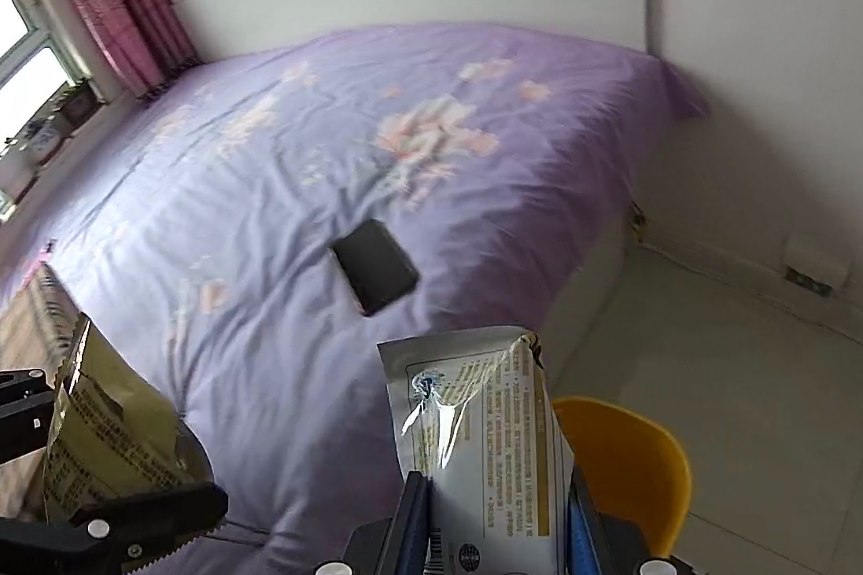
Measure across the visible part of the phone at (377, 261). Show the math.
Physical size ~ 7.5 cm
Endpoints: (347, 279), (401, 248)
Size in pixels = sqrt((401 - 347)**2 + (279 - 248)**2) = 62 px
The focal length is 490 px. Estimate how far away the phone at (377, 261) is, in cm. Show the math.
Depth = focal length * physical size / size in pixels = 490 * 7.5 / 62 = 59.3 cm
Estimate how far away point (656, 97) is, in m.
0.68
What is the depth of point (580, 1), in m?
0.67
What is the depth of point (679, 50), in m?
0.66
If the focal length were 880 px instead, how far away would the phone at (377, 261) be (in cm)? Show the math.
Depth = focal length * physical size / size in pixels = 880 * 7.5 / 62 = 106.5 cm
